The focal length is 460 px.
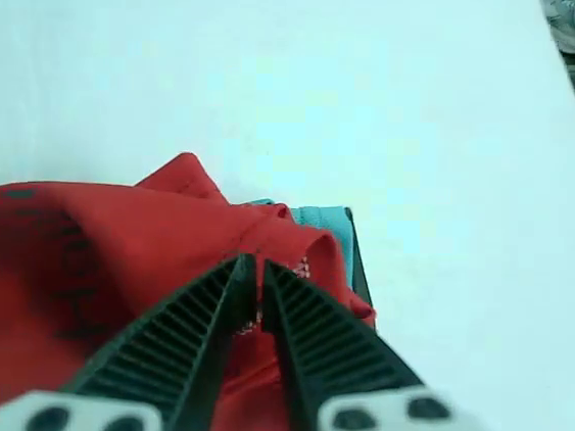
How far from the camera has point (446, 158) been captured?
30.2 centimetres

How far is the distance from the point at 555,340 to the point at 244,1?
287mm

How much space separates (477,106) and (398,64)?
0.206ft

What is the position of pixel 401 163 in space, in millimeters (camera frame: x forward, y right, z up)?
(293, 73, 33)

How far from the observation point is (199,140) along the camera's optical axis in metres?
0.26

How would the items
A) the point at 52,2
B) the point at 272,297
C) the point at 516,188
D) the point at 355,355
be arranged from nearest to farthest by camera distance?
the point at 355,355 < the point at 272,297 < the point at 52,2 < the point at 516,188

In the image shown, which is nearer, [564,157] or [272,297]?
[272,297]

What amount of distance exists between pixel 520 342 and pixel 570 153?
0.475 feet

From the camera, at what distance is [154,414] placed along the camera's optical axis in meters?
0.07

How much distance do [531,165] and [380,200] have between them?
0.12 meters

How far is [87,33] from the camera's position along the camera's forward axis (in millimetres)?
263

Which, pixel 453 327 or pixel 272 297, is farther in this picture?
pixel 453 327

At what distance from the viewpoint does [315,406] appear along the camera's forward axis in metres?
0.08

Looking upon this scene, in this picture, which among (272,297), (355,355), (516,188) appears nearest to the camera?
(355,355)

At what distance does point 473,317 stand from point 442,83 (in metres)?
0.16

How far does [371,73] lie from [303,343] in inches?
9.76

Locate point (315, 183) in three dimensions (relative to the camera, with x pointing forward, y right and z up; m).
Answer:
(0.274, 0.016, 0.019)

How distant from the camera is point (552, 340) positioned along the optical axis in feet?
0.93

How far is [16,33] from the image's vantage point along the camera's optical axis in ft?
0.83

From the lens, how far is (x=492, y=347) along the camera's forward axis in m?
0.27

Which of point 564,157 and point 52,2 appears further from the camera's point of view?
point 564,157

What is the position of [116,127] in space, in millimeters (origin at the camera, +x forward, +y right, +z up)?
(253, -94, 49)

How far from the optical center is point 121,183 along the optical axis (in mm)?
246
